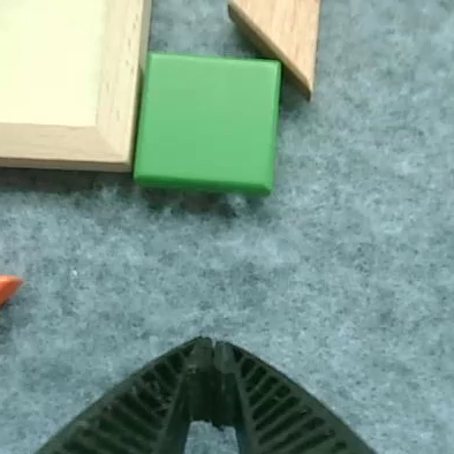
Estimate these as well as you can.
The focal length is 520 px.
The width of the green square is 3.5 cm.
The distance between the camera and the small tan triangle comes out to 13.8 cm.
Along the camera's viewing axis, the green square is 13.2 cm out.
